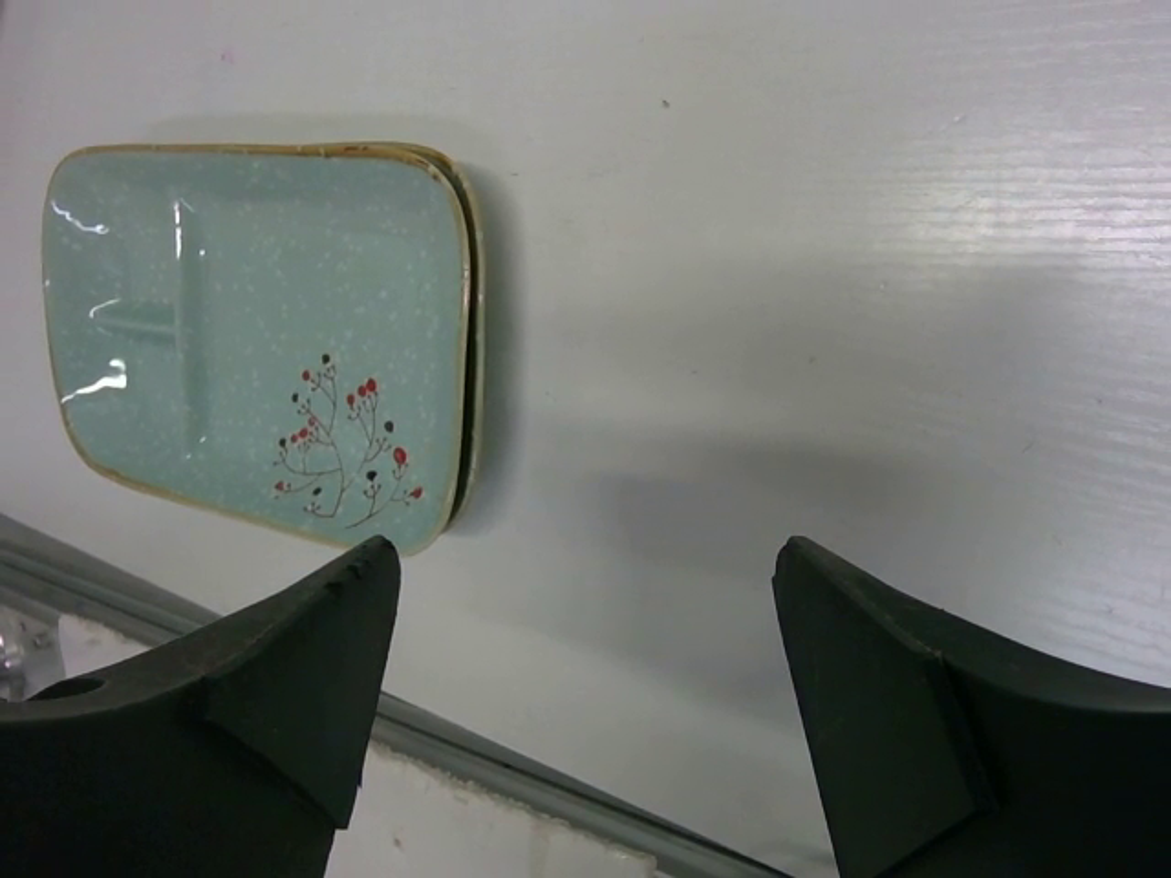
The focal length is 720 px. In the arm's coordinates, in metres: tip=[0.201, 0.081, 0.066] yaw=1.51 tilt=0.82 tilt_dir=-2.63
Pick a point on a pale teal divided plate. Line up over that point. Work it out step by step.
Pale teal divided plate: pixel (258, 302)
Spot straight below the gripper: (722, 478)
Error right in the picture ≈ -0.175 m
Error up in the picture ≈ 0.054 m
Picture right, in the arm's axes = (cos(yaw), sin(yaw)) = (cos(1.51), sin(1.51)) = (0.061, 0.998)
Picture up, in the arm's axes = (-sin(yaw), cos(yaw)) = (-0.998, 0.061)
Move = error right · picture right + error up · picture up = -0.175 · (0.061, 0.998) + 0.054 · (-0.998, 0.061) = (-0.065, -0.171) m
New position = tip + move = (0.201, 0.081) + (-0.065, -0.171) = (0.136, -0.090) m
Distance to move = √((-0.065)² + (-0.171)²) = 0.183 m
Lined up before moving (within 0.02 m)? 0.183 ≥ 0.02, so no
